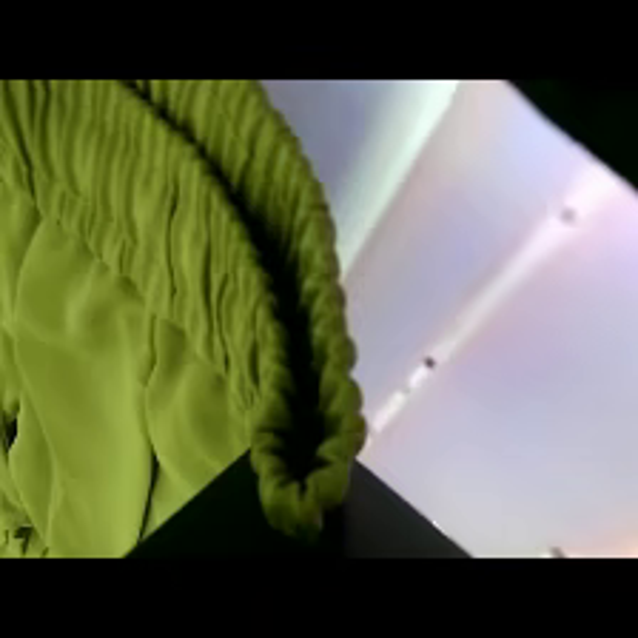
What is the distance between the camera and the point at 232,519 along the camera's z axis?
115 mm

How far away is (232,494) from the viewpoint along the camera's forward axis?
12.5 cm

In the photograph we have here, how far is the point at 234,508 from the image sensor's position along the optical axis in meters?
0.119
